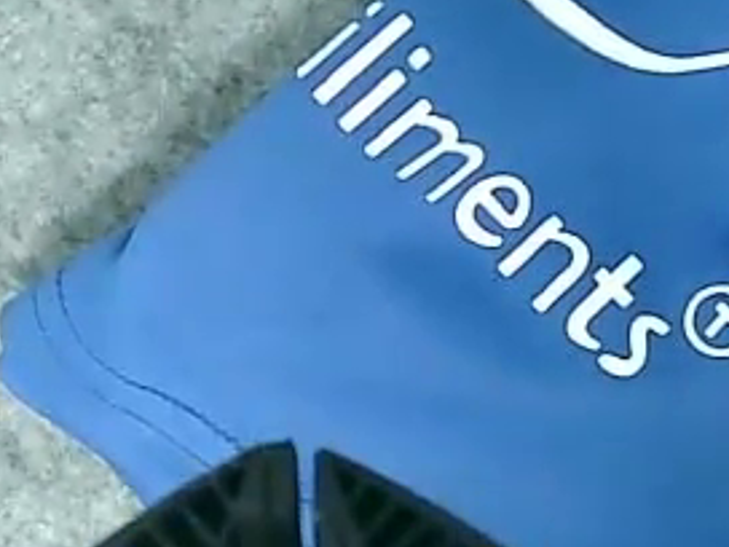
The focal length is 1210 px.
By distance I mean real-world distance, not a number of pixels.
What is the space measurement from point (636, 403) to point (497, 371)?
25 millimetres

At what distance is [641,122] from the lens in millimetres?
202

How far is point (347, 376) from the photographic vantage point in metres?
0.214

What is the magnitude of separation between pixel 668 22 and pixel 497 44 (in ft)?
0.093

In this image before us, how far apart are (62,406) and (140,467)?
0.73 inches

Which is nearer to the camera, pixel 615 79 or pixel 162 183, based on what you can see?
pixel 615 79

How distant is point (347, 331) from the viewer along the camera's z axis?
0.691 ft

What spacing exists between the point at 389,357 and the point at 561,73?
0.187 ft

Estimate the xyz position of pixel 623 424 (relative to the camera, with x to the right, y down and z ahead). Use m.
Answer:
(0.046, 0.027, 0.213)

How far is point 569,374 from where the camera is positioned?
212mm

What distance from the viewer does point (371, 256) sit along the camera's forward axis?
0.206 meters

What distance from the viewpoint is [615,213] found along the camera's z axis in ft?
0.678

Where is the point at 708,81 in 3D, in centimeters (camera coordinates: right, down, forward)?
(5.7, -3.2, 20.0)

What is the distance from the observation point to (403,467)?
0.218 metres

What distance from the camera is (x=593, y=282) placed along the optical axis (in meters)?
0.209

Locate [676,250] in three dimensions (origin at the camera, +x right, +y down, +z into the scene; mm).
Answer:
(54, -4, 208)

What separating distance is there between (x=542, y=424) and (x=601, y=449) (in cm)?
1.1

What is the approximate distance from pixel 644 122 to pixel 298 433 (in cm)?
8.2

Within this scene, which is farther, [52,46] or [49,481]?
[49,481]

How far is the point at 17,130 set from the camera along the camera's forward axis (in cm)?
21.8

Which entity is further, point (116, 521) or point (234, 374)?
point (116, 521)
